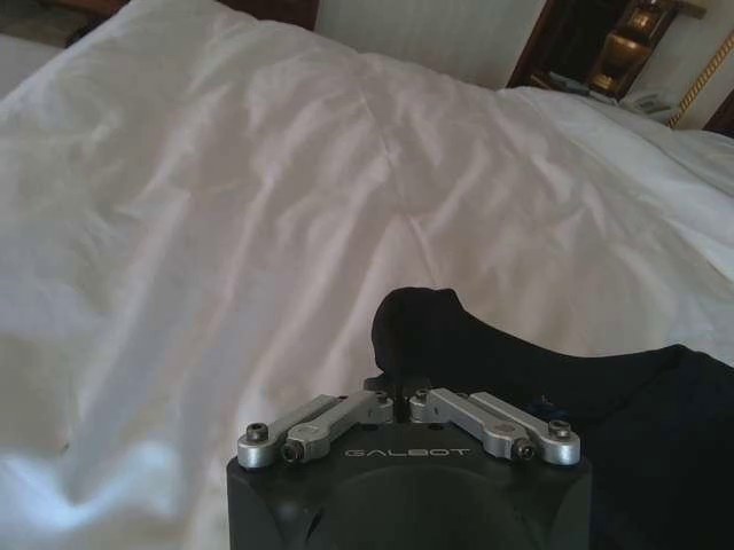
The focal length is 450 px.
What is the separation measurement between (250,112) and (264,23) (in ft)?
1.940

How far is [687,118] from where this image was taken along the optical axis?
1.991 m

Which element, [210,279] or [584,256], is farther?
[584,256]

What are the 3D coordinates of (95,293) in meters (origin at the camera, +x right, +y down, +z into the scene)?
(-0.201, 0.009, 0.331)

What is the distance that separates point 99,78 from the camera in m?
0.591

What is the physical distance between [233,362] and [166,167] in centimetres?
26.4

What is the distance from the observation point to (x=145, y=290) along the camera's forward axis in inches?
13.86

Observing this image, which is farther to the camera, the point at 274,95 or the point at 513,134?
the point at 513,134

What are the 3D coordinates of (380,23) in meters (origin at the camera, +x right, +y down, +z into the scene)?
(0.079, -1.731, 3.012)

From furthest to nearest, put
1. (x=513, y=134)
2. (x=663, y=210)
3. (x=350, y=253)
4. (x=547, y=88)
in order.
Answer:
1. (x=547, y=88)
2. (x=513, y=134)
3. (x=663, y=210)
4. (x=350, y=253)

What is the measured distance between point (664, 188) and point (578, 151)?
207mm

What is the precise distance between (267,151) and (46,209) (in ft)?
0.971

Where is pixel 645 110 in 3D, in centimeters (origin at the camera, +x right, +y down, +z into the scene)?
(119.1, -73.7, 192.9)

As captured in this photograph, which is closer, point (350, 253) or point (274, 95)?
point (350, 253)

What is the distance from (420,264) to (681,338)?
363mm

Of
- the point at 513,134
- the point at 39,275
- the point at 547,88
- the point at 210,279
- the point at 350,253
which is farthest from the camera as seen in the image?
the point at 547,88

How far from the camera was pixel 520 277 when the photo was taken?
1.804ft

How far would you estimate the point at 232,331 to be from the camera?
361mm

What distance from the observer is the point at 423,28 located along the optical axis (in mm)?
3074

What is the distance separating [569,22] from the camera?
9.932ft

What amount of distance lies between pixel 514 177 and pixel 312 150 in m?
0.387

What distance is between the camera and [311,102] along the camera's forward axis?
789mm

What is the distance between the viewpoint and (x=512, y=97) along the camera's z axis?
1377 millimetres
